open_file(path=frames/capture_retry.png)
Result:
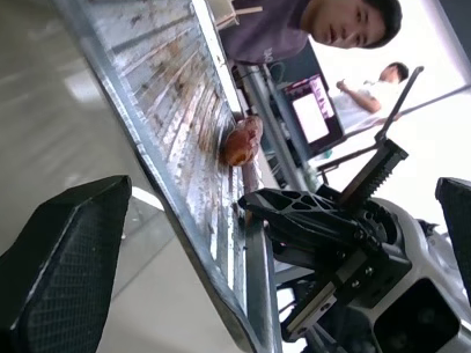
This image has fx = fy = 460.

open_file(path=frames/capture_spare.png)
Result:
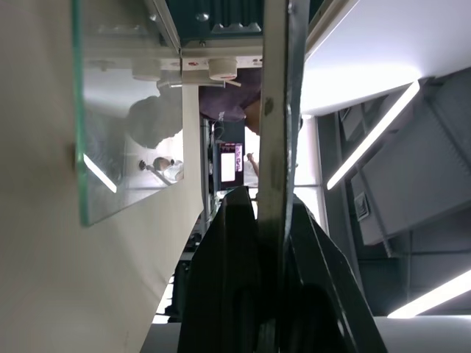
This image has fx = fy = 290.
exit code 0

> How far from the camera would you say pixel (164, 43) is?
Roughly 290 millimeters
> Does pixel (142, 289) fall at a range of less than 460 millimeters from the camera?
Yep
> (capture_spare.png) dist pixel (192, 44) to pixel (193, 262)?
Roughly 345 millimeters
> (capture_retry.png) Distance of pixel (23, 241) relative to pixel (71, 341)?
Roughly 17 millimeters
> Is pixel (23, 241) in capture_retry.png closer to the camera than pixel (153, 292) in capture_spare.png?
Yep
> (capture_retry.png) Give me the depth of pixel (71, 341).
Roughly 71 millimeters
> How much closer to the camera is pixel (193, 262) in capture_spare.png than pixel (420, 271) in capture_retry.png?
162 millimeters
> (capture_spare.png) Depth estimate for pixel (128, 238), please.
Roughly 237 millimeters
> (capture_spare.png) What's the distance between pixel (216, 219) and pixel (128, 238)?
Roughly 189 millimeters
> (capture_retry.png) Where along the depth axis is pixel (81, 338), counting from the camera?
Roughly 76 millimeters
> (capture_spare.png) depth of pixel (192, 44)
Roughly 353 millimeters
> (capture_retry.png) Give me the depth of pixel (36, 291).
Roughly 62 millimeters
